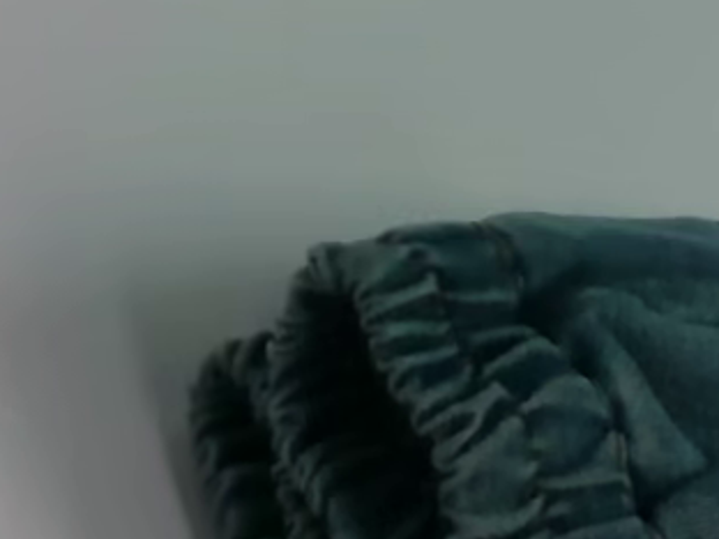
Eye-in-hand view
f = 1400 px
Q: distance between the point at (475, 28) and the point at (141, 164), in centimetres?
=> 11.7
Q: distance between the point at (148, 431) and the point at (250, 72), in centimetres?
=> 9.4
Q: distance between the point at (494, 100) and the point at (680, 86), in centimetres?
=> 7.5
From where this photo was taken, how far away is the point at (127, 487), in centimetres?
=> 21.9
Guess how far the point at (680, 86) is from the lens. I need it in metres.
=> 0.382
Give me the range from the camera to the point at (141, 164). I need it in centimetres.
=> 26.1
